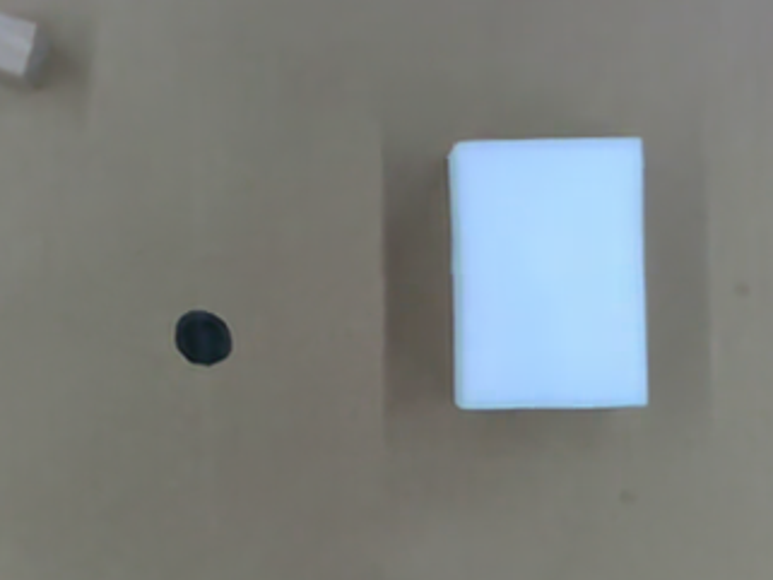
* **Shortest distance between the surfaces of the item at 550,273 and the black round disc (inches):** 3.5
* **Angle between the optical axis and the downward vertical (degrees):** 4
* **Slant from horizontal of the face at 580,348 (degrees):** 1
